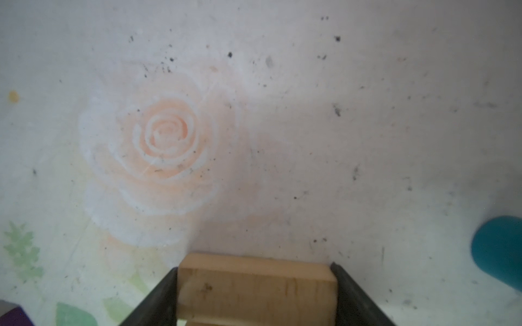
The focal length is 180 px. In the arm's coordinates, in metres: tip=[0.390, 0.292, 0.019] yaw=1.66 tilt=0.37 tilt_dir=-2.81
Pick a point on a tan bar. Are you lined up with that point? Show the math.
Tan bar: at (255, 282)
Going straight down, the gripper lands at: (253, 277)
Error right in the image ≈ 0.002 m
Error up in the image ≈ 0.005 m (as if seen from straight overhead; perspective puts the point's pixel below the landing spot)
Image right, in the arm's axes = (cos(yaw), sin(yaw)) = (cos(1.66), sin(1.66)) = (-0.089, 0.996)
Image up, in the arm's axes = (-sin(yaw), cos(yaw)) = (-0.996, -0.089)
Move = error right · image right + error up · image up = 0.002 · (-0.089, 0.996) + 0.005 · (-0.996, -0.089) = (-0.005, 0.002) m
Goal = tip + move = (0.390, 0.292) + (-0.005, 0.002) = (0.385, 0.294) m
Distance to move = √((-0.005)² + 0.002²) = 0.005 m
Lined up (within 0.02 m)? 0.005 < 0.02, so yes
